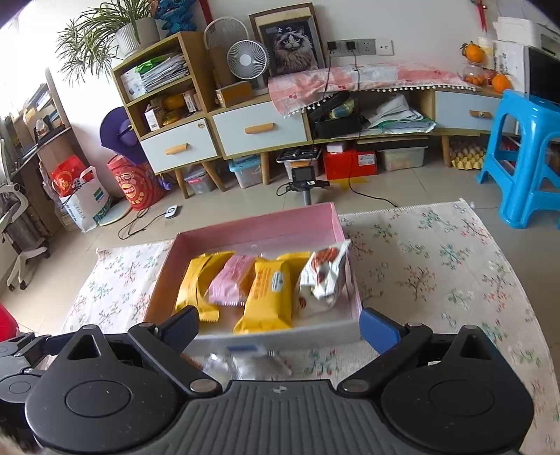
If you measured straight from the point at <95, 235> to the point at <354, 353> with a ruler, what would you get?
About 66.6in

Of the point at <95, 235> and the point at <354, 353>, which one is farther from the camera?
The point at <95, 235>

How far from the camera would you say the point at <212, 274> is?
About 12.9in

